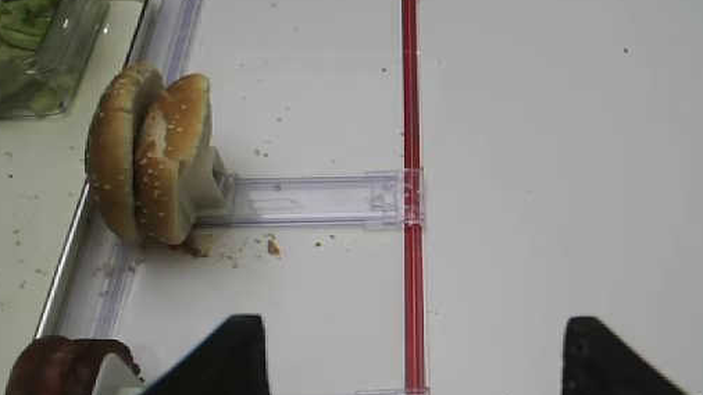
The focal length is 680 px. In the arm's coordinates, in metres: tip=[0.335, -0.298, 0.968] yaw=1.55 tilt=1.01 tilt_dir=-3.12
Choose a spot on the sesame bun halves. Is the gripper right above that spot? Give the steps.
Sesame bun halves: pixel (149, 155)
Where the gripper would land: below the picture
Offset right in the picture: about -0.135 m
Offset up in the picture: about 0.159 m
Picture right, in the arm's axes = (cos(yaw), sin(yaw)) = (cos(1.55), sin(1.55)) = (0.021, 1.000)
Picture up, in the arm's axes = (-sin(yaw), cos(yaw)) = (-1.000, 0.021)
Move = offset right * picture right + offset up * picture up = -0.135 * (0.021, 1.000) + 0.159 * (-1.000, 0.021) = (-0.162, -0.132) m
Target = tip + move = (0.335, -0.298) + (-0.162, -0.132) = (0.173, -0.430) m
Distance to move = sqrt((-0.162)^2 + (-0.132)^2) = 0.209 m
Lined up (within 0.02 m)? 0.209 >= 0.02, so no
